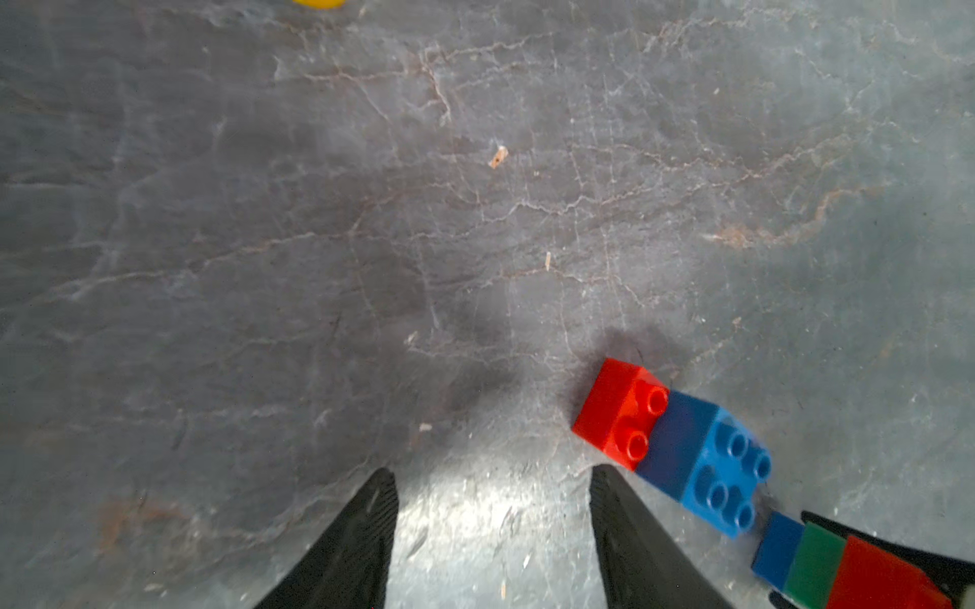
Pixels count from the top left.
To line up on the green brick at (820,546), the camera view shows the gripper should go down.
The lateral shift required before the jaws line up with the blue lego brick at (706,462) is 6.8 cm right.
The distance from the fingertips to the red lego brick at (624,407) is 5.5 cm.
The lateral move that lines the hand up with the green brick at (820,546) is 15.0 cm right.
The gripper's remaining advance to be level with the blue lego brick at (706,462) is 1.2 cm.
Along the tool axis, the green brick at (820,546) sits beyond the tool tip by 2.7 cm.
